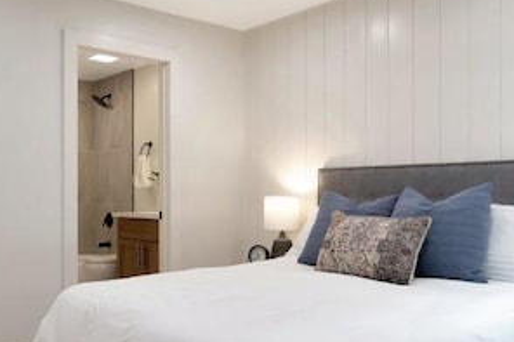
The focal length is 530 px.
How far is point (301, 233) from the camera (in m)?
3.699
